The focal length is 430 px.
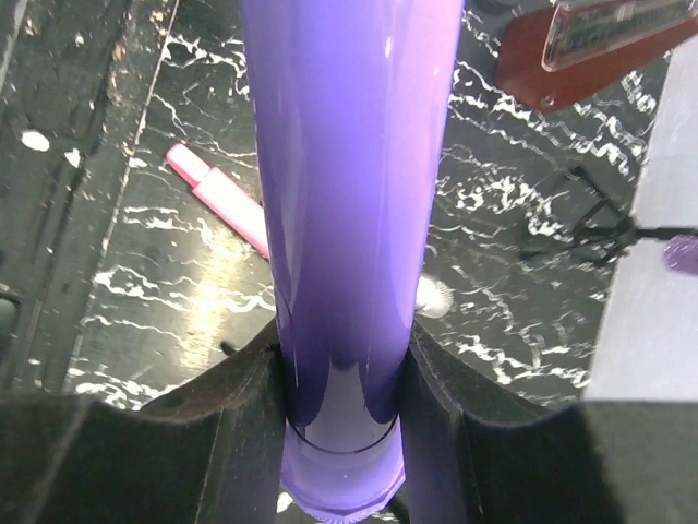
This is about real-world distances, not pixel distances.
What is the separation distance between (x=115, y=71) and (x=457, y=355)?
48.4 centimetres

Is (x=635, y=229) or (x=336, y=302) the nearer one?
(x=336, y=302)

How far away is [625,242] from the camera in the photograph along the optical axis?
0.552m

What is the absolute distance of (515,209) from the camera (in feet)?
1.889

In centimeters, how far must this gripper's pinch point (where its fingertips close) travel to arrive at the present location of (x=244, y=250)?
29.4

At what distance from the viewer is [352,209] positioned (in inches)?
2.73

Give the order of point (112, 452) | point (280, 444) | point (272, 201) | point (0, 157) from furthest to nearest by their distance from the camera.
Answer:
point (0, 157), point (280, 444), point (272, 201), point (112, 452)

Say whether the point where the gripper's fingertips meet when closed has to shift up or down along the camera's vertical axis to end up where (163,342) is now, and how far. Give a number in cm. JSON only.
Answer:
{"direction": "down", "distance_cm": 5.1}

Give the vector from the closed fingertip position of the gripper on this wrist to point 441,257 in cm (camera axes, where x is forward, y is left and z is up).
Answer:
(38.0, -11.5, 3.1)

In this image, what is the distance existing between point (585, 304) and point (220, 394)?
701 mm

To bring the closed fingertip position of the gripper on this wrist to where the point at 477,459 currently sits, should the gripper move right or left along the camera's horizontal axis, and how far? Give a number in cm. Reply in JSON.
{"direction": "right", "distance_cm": 1.8}

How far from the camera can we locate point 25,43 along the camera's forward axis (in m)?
0.333

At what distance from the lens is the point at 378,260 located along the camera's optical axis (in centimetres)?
7.7

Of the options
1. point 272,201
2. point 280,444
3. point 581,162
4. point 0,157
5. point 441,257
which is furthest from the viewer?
point 581,162

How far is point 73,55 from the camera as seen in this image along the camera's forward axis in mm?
348

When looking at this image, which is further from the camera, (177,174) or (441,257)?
(441,257)

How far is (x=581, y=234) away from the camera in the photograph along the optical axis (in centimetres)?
61.4

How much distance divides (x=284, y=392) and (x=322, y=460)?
2.2 cm

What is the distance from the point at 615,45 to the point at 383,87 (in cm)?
50.2

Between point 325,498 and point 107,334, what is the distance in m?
0.326

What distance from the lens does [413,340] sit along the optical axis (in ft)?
0.377

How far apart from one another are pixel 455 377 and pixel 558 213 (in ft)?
1.979

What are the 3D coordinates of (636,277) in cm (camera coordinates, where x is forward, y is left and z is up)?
(66.3, -44.9, -1.8)

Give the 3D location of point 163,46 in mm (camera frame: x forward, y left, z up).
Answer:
(375, 165, 195)

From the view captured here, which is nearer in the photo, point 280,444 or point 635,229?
point 280,444

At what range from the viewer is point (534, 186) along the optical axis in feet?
1.929

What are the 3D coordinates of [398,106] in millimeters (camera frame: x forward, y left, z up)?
(62, -7, 23)
